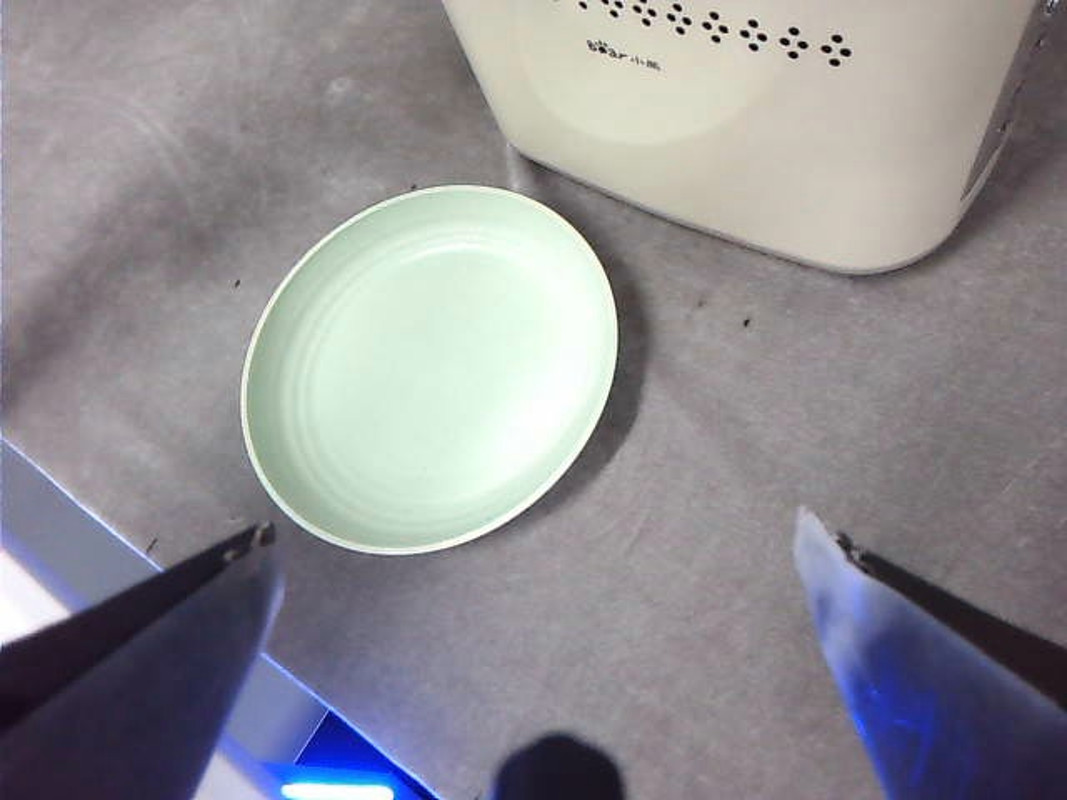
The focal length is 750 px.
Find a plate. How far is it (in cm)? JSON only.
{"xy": [429, 367], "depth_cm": 39.0}
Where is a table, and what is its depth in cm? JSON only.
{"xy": [749, 449], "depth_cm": 34.2}
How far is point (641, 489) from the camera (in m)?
0.347
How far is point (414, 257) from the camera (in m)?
0.414
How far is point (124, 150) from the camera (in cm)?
52.7
